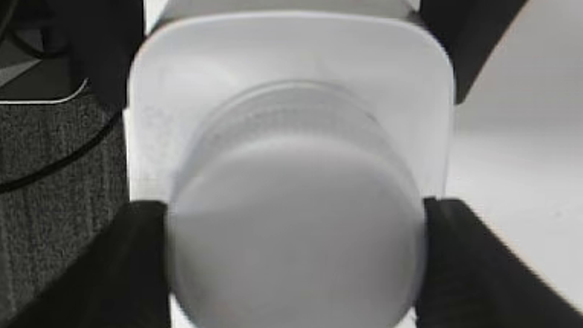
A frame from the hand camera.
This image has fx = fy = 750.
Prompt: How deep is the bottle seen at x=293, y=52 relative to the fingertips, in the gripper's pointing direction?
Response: The bottle seen at x=293, y=52: 0.7in.

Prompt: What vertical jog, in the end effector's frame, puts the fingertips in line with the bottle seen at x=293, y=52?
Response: Shift 1.1in up.

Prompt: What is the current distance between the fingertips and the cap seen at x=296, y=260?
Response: 0.4in away.

